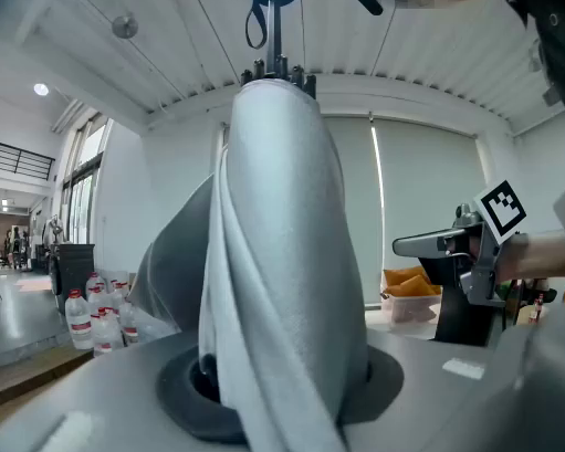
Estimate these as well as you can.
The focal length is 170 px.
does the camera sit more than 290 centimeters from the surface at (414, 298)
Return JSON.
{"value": false}
